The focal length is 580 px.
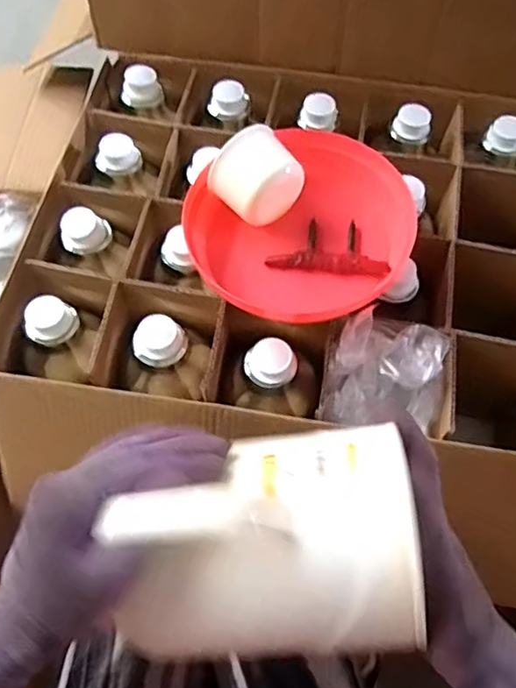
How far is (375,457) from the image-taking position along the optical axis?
31.5cm

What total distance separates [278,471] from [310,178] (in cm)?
39.9

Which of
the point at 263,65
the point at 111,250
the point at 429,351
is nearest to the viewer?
the point at 429,351

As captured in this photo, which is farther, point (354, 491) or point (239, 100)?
point (239, 100)

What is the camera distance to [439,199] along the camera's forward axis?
2.359 feet

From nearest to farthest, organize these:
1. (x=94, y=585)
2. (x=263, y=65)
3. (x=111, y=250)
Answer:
(x=94, y=585)
(x=111, y=250)
(x=263, y=65)

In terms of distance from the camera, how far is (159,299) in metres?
0.626

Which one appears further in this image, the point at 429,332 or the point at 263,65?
the point at 263,65

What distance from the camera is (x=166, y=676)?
0.450m

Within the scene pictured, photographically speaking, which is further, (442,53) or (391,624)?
(442,53)

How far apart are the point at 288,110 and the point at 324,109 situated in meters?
0.049

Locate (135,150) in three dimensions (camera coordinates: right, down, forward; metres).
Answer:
(-0.144, -0.229, 0.694)

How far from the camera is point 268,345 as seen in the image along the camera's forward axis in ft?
1.828

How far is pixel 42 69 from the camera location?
37.53 inches

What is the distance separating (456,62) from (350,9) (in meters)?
0.145

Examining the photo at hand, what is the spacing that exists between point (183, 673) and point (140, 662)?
4.7 centimetres

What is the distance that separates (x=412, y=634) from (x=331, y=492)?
0.285ft

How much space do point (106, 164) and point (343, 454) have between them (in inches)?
20.12

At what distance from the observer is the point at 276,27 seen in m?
0.740

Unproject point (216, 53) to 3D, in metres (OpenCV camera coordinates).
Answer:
(-0.055, -0.385, 0.779)

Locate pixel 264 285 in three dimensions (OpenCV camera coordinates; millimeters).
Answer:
(7, -60, 589)

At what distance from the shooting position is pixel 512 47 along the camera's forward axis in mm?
686

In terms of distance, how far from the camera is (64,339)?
0.591m
